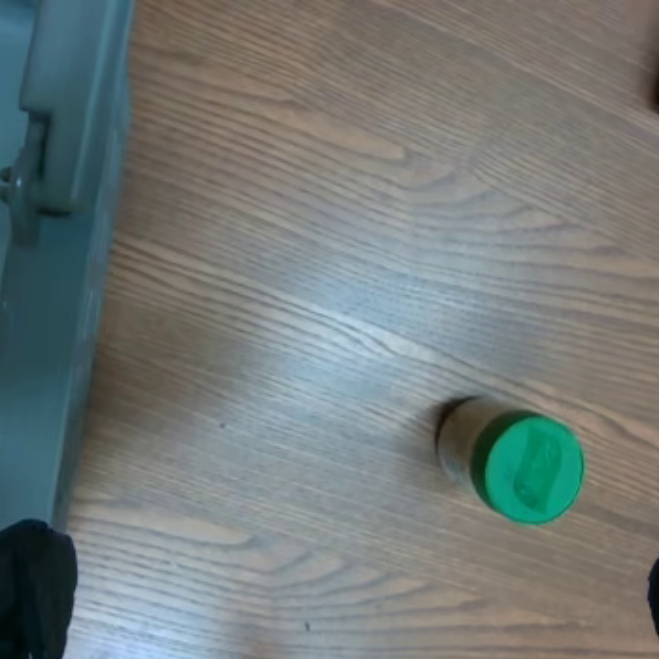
The picture puts the green-lidded jar at a depth of 36cm.
The true length of the green-lidded jar, not its pixel size, is 10cm.
Measured across, the green-lidded jar comes to 6cm.
